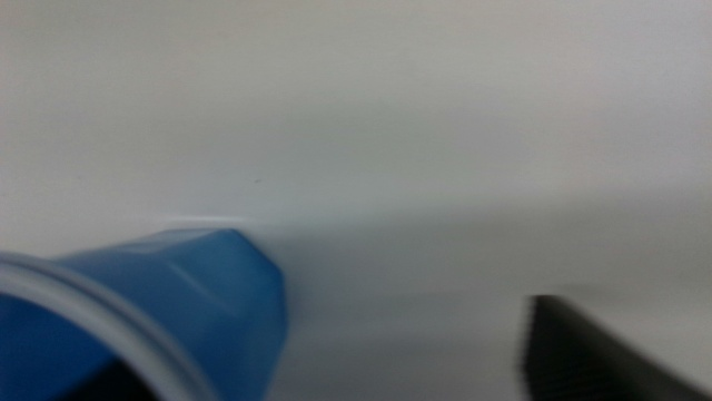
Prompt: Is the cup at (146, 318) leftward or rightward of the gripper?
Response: left

